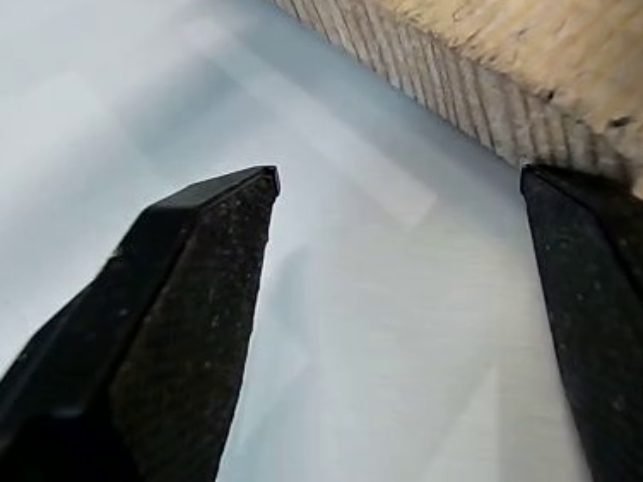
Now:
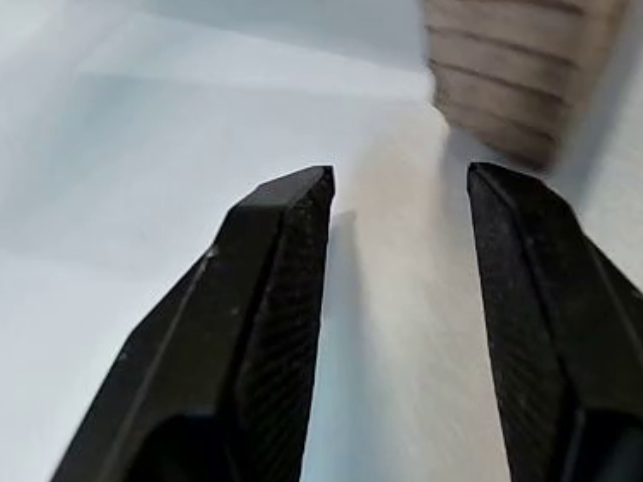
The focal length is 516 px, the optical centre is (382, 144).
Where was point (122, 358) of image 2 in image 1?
on the gripper
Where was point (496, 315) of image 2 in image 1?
on the gripper
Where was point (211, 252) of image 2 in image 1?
on the gripper
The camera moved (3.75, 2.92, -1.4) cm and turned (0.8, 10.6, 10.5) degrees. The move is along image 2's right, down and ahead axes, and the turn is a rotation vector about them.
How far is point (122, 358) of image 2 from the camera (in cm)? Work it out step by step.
Same point in image 1: it moves with the camera, so can't triangulate
Estimated depth ≈ 5.9 cm
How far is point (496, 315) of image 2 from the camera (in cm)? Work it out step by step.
Same point in image 1: it moves with the camera, so can't triangulate
Estimated depth ≈ 7.5 cm
